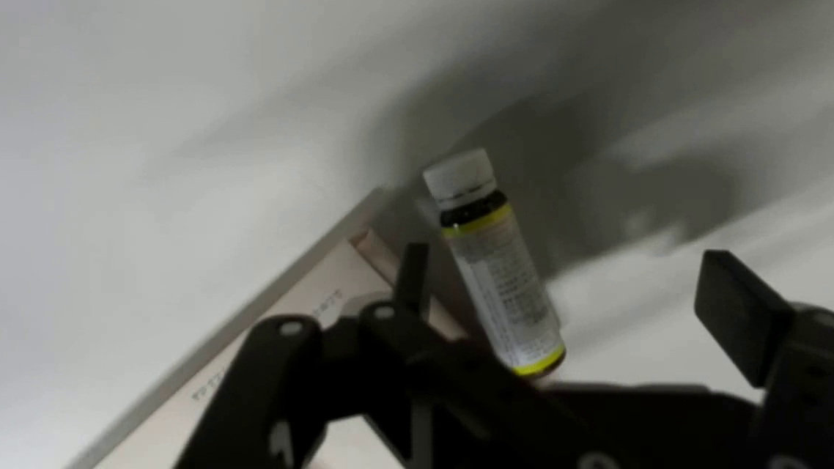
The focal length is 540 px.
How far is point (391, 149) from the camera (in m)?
0.19
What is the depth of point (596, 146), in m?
0.19
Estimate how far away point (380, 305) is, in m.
0.12
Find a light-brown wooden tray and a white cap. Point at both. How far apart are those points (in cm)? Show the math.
Light-brown wooden tray: at (212, 363), depth ≈ 20.0 cm
White cap: at (460, 177), depth ≈ 16.5 cm
Offset across the image ≈ 11.5 cm
Depth offset = 20.0 − 16.5 = 3.5 cm
Distance = √(offset across the image² + depth offset²) = √(11.5² + 3.5²) = 12.0 cm
